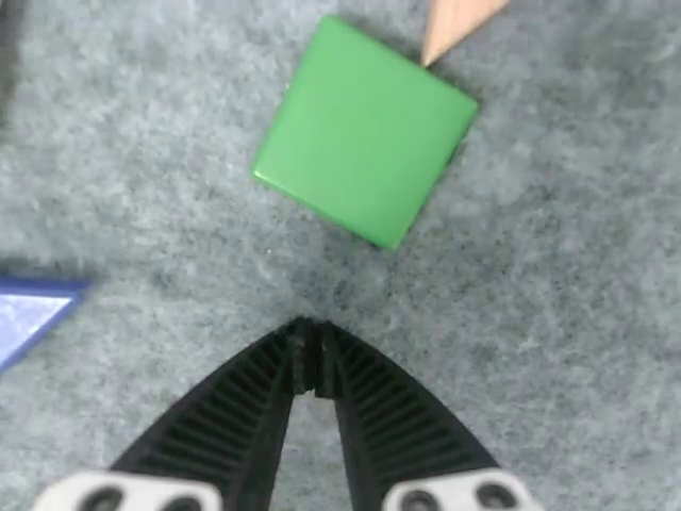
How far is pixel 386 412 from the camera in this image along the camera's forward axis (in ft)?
0.303

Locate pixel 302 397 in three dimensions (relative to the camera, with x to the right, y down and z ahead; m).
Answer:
(-0.008, 0.037, 0.119)

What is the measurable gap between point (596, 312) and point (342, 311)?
0.202ft

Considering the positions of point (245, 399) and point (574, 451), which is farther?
point (574, 451)

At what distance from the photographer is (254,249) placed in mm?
111

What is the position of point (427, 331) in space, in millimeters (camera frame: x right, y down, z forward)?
(22, 20, 117)

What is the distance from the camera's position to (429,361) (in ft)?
0.392

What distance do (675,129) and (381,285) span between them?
0.073 m

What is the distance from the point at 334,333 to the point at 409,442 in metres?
0.032

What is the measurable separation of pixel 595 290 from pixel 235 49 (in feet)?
0.322

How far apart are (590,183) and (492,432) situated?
0.067 metres

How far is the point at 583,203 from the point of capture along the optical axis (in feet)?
0.362

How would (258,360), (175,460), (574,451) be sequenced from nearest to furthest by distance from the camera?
(175,460) → (258,360) → (574,451)

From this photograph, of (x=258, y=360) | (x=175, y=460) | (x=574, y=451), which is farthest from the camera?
(x=574, y=451)

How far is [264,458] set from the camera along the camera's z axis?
0.291ft

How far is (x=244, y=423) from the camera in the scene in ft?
0.297

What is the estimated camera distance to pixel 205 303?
0.373 feet

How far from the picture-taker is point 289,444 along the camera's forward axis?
0.401 feet

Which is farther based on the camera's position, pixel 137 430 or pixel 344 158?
pixel 137 430

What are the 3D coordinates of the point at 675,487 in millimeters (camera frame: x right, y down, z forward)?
(95, 66, 133)

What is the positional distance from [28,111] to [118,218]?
2.8cm

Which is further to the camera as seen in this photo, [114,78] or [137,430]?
[137,430]

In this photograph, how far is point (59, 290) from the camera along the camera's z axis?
0.102 meters
